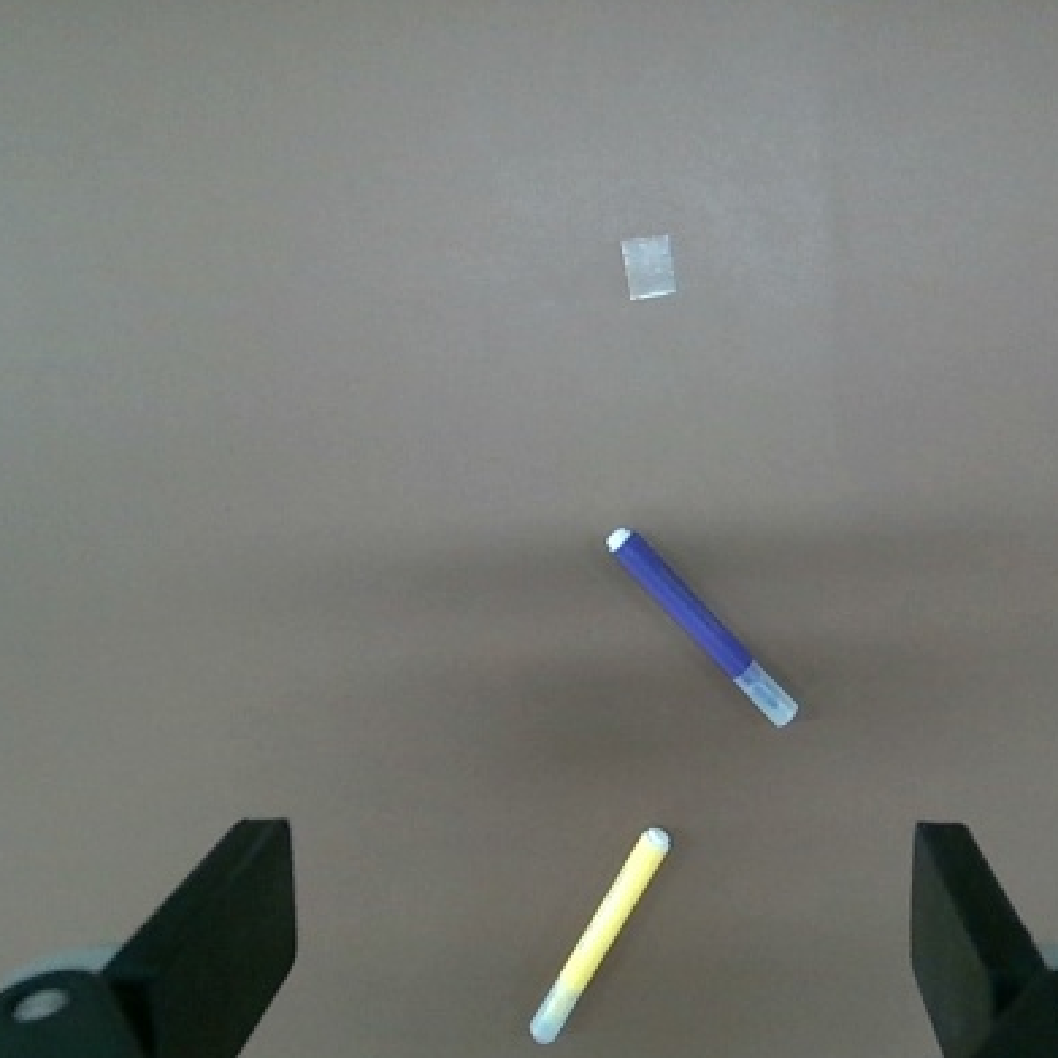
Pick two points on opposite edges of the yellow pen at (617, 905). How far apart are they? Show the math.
Physical size ≈ 13.4 cm
Edges: (536, 1041), (661, 832)
Size in the image = sqrt((661 - 536)^2 + (1041 - 832)^2) = 244 px
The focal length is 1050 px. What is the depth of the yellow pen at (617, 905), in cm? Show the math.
Depth = focal length * physical size / size in the image = 1050 * 13.4 / 244 = 57.7 cm
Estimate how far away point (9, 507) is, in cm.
54.9
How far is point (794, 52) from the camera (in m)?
0.52
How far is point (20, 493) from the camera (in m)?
0.55
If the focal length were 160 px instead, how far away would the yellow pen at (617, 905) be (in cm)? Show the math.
Depth = focal length * physical size / size in the image = 160 * 13.4 / 244 = 8.8 cm
